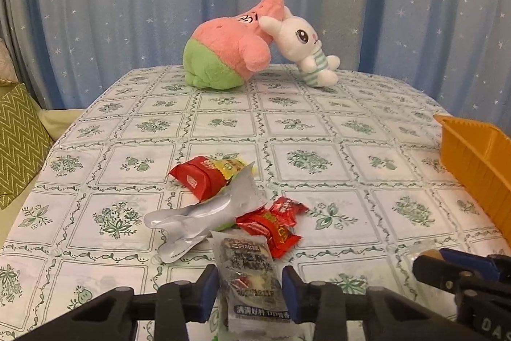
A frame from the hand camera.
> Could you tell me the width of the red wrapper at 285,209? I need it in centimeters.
Probably around 2.1 centimeters.
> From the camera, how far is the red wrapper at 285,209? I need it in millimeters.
Close to 222 millimeters.
